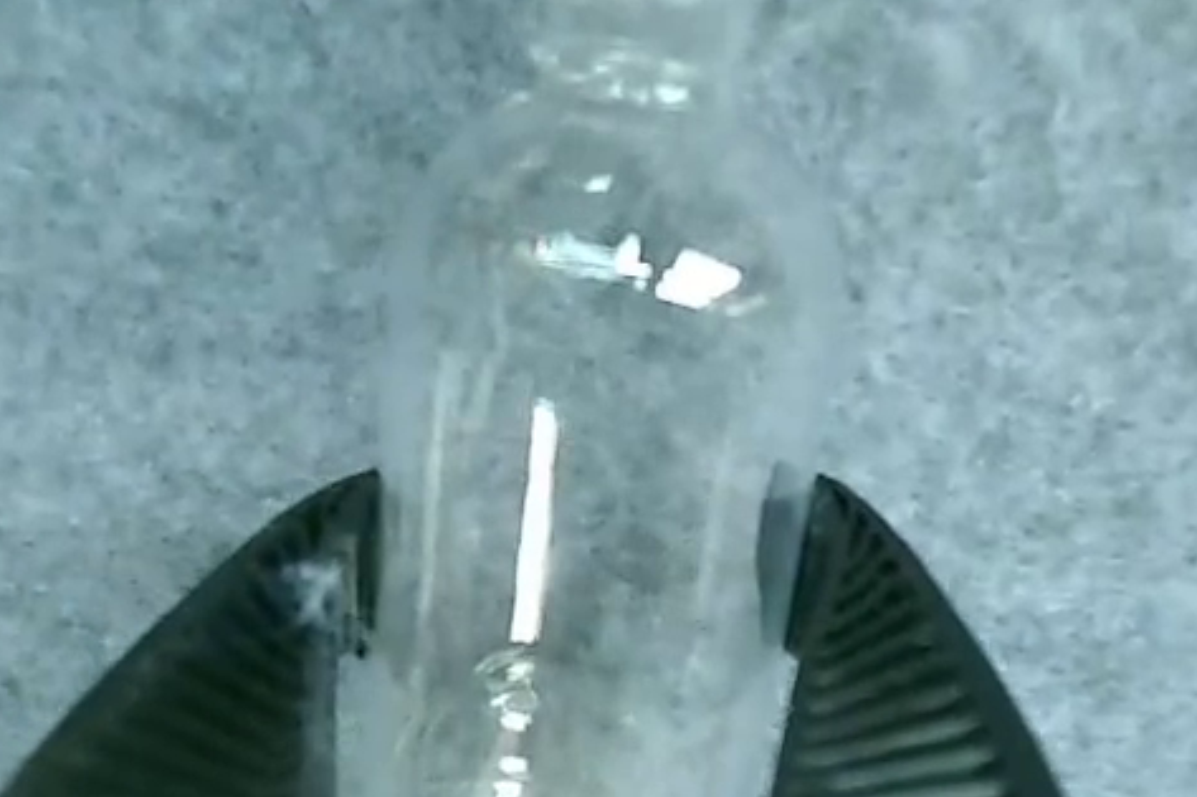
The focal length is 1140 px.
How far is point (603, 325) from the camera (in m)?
0.12
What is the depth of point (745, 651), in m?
0.13
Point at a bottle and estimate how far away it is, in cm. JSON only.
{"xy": [616, 309], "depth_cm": 11.9}
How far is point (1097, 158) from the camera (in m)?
0.12
